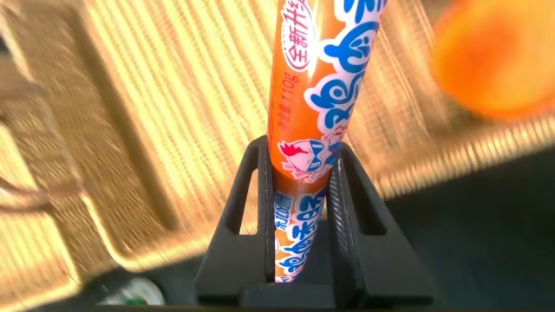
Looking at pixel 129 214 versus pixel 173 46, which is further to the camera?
pixel 129 214

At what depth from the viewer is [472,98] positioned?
0.17m

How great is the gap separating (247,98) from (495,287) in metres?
0.25

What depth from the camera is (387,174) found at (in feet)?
0.61

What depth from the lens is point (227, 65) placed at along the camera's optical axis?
26.2 cm

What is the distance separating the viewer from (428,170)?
0.531 feet

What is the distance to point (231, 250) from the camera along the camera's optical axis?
0.08 metres

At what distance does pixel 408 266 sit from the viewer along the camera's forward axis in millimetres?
74

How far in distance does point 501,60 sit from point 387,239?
0.455 feet

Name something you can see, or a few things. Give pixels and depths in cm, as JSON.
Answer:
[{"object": "sausage", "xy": [321, 95], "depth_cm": 8.4}]

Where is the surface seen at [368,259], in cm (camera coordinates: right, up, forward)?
(2.5, -2.7, 7.5)

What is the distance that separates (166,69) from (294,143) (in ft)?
0.79

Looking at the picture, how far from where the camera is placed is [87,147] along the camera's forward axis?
287 mm

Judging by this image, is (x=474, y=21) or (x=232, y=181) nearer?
(x=474, y=21)

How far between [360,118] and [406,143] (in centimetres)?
4.0

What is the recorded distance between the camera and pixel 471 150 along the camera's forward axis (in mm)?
153

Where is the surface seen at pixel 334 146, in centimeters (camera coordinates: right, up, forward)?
(2.1, 0.5, 9.9)

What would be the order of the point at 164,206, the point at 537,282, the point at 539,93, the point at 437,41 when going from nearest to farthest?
the point at 539,93 → the point at 437,41 → the point at 537,282 → the point at 164,206
